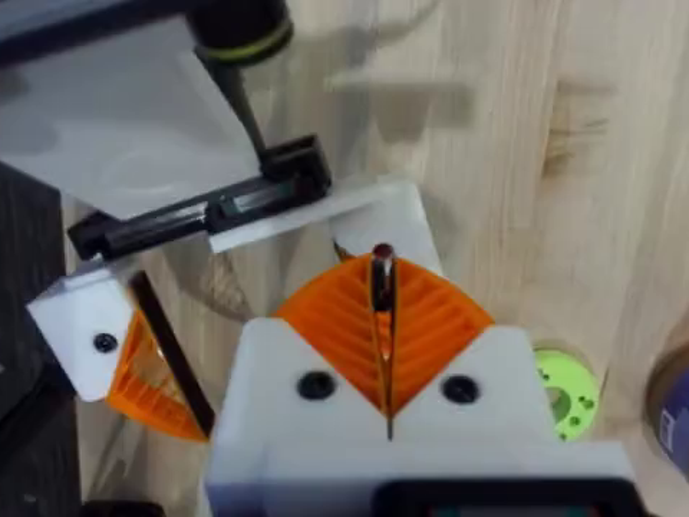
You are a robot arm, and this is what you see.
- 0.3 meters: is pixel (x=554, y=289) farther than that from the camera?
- Yes.
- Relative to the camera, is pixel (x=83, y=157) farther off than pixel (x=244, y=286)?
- No.
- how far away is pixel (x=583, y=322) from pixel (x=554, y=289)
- 0.041 meters.
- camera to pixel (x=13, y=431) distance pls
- 0.322 meters.
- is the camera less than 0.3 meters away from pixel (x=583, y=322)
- No.
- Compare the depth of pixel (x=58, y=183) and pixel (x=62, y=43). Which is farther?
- Pixel (x=58, y=183).
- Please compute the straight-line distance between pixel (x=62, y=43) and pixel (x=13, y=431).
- 0.305 meters.
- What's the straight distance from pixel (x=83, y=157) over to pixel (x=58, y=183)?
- 0.016 meters.
